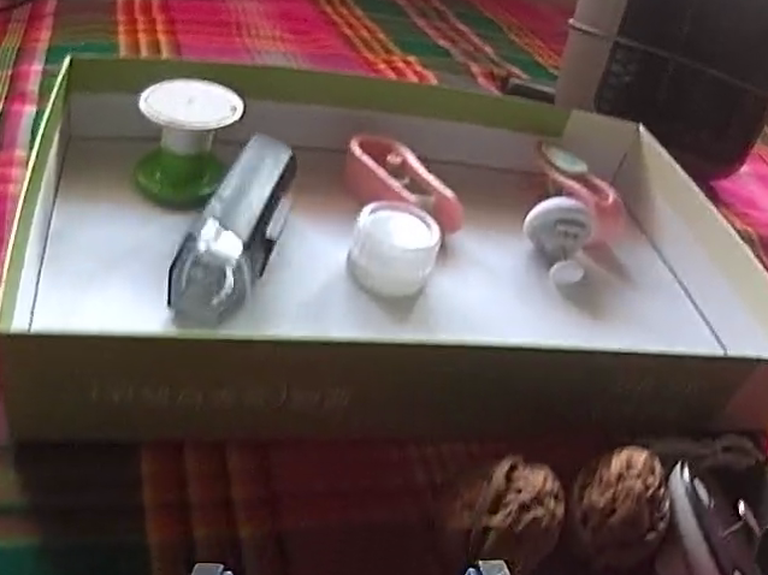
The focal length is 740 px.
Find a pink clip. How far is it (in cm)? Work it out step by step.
Position in the image: (379, 170)
Edge pixels: (345, 157), (460, 203)
Apparent size = √((460 − 345)² + (203 − 157)²) = 124 px
Actual size ≈ 4.3 cm
Distance from the camera = focal length × actual size / apparent size = 740 × 4.3 / 124 = 25.7 cm
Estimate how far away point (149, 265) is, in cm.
21.3
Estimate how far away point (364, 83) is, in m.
0.261
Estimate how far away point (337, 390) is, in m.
0.168
